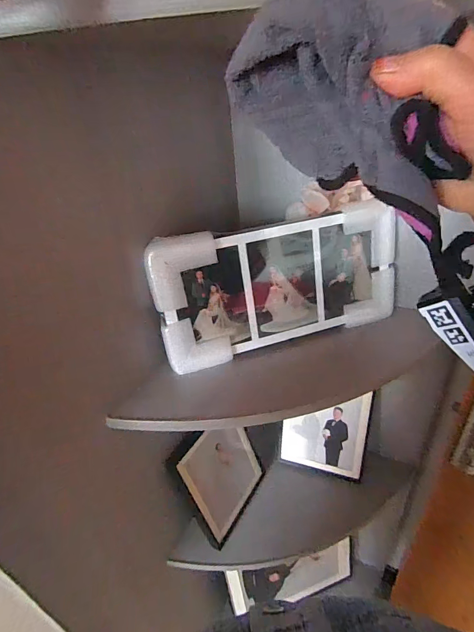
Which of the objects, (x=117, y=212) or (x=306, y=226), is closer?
(x=117, y=212)

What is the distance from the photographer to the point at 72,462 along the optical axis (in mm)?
508

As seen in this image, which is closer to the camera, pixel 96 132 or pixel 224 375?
pixel 96 132

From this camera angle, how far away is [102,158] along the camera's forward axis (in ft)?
1.464

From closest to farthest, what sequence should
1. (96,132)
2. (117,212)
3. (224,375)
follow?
(96,132), (117,212), (224,375)

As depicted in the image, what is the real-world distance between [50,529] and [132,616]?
0.246m

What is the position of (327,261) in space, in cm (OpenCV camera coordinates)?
(14.6, -8.9, 57.0)

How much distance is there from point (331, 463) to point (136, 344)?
1.838ft

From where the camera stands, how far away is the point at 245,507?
0.802 m

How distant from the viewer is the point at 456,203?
0.711 ft

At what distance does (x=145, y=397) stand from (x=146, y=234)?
0.857 feet

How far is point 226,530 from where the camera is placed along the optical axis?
0.753 m

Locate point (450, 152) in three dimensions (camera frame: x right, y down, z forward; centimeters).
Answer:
(11.0, -8.4, 18.0)

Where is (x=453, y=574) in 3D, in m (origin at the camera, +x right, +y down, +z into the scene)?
(0.509, 0.607, 0.823)

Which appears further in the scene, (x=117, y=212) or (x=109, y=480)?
(x=109, y=480)

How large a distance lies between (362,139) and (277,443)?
787 mm

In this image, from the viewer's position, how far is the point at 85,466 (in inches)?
20.68

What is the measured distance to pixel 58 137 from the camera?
39.6cm

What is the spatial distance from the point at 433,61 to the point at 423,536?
1059 millimetres

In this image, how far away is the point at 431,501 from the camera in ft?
2.782

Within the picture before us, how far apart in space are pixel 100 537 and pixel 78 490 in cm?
10.0

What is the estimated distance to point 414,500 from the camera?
901 mm

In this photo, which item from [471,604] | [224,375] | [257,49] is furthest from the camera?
[471,604]
